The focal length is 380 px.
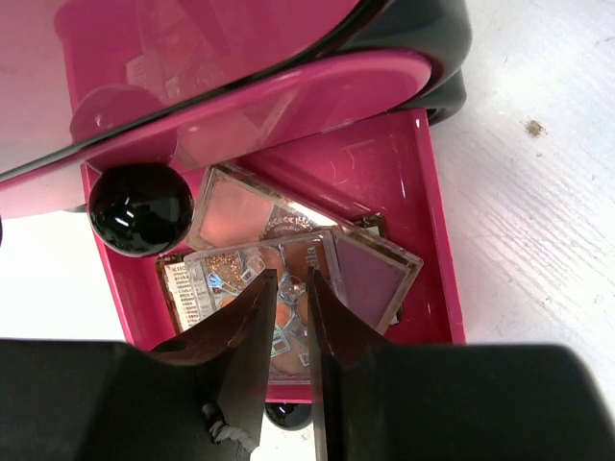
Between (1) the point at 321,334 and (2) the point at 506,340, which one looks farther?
(2) the point at 506,340

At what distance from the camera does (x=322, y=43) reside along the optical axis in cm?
6.1

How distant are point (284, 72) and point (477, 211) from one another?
0.13 m

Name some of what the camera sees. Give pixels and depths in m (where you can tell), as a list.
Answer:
- clear-lidded glittery palette (206, 279)
- mauve palette (370, 273): 0.157 m
- pink palette (235, 211): 0.177 m

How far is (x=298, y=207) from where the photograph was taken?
6.50 inches

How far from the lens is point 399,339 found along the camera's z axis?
0.18 m

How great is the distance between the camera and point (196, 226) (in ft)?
0.61

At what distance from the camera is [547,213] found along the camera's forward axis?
0.517 feet

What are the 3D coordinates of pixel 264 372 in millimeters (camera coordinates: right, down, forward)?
(-13, 43, 118)

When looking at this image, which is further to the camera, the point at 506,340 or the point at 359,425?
the point at 506,340

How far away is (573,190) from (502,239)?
0.03 m

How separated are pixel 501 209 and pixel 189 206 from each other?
130 millimetres

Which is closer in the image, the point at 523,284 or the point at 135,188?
the point at 135,188

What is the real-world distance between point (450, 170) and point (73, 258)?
257 millimetres

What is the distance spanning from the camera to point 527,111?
156 millimetres

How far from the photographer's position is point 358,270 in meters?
0.16

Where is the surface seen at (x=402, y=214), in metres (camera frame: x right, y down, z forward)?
(0.042, -0.010, 0.169)

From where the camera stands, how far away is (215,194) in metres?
0.18
